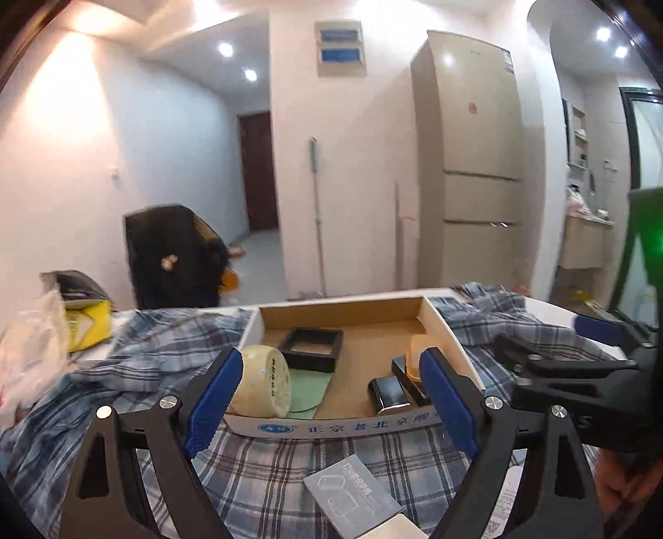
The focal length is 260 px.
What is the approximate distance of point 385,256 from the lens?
172.8 centimetres

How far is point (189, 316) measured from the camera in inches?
13.44

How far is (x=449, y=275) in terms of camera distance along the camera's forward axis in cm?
128.1

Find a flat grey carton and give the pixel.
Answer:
(352, 501)

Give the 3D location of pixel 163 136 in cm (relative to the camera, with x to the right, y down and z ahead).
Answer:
(-166.0, -142.2, 182.1)

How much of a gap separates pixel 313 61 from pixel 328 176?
85.1cm

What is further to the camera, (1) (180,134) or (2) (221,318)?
(1) (180,134)

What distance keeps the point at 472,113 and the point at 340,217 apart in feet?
3.441

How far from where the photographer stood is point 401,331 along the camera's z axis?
13.51 inches

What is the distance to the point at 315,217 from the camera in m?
1.652

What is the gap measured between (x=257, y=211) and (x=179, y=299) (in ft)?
10.680

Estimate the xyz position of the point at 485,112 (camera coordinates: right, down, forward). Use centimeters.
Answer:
(77.7, -84.4, 89.9)

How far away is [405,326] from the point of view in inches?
13.72

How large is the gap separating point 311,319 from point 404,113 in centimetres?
159.8

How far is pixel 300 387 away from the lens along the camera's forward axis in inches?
9.91

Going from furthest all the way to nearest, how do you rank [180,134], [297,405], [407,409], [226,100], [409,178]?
[226,100]
[180,134]
[409,178]
[297,405]
[407,409]

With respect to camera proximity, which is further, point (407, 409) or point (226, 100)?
point (226, 100)

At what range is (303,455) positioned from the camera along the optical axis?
0.183 meters
